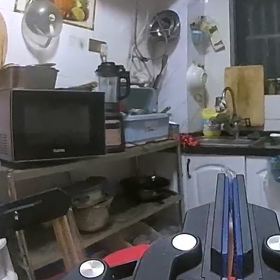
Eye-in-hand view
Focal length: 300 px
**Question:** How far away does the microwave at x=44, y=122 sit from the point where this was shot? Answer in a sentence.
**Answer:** That's 108 cm.

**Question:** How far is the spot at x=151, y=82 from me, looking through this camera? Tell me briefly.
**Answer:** 219 cm, roughly.

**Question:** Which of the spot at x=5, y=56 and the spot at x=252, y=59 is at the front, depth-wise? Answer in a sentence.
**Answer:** The spot at x=5, y=56 sits closer.

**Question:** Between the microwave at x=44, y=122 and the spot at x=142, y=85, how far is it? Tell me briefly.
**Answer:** Close to 100 cm.

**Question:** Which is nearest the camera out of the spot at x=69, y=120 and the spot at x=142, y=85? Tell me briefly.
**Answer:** The spot at x=69, y=120, it seems.

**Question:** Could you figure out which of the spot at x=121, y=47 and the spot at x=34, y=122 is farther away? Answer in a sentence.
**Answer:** It would be the spot at x=121, y=47.

